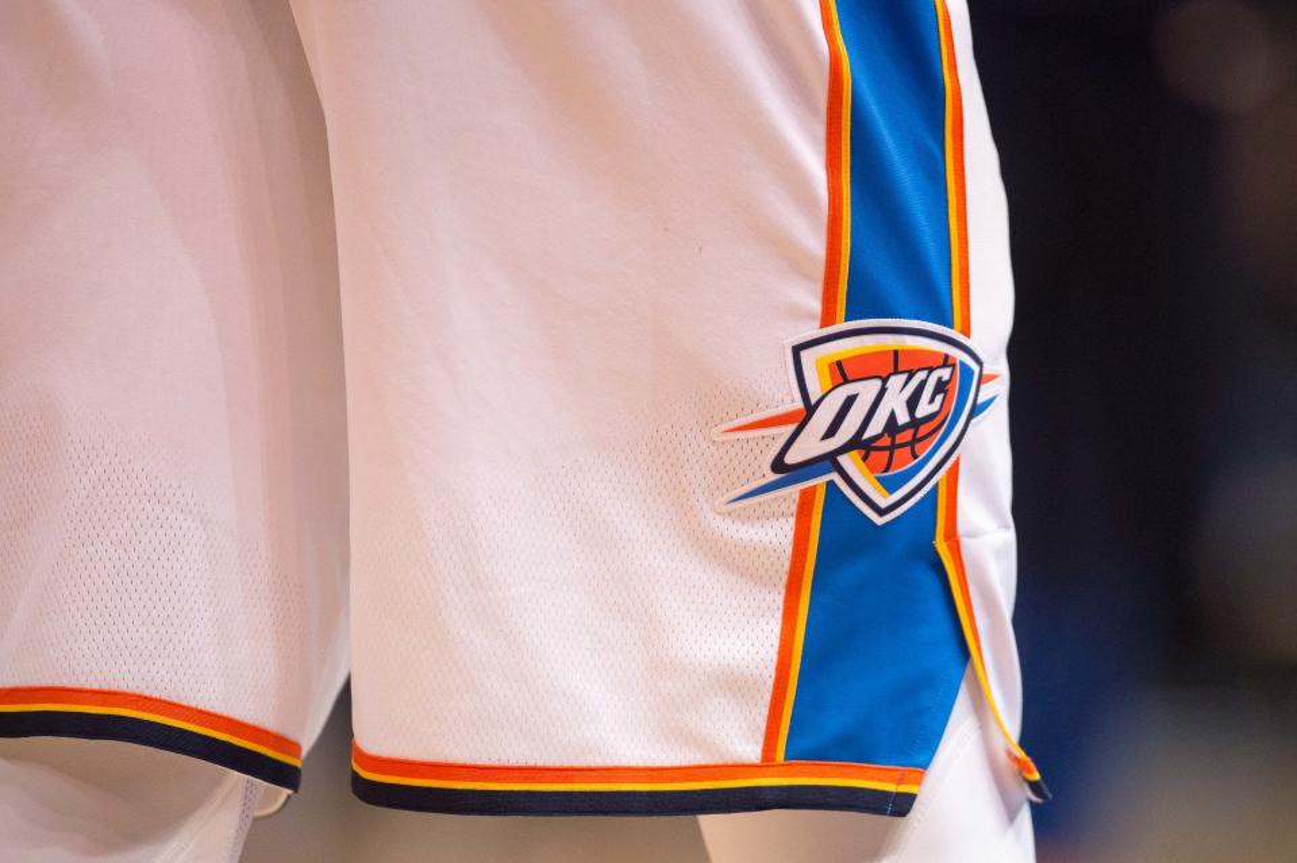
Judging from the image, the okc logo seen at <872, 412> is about 12.8 cm long.
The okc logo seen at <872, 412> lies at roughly 77.9 cm from the camera.
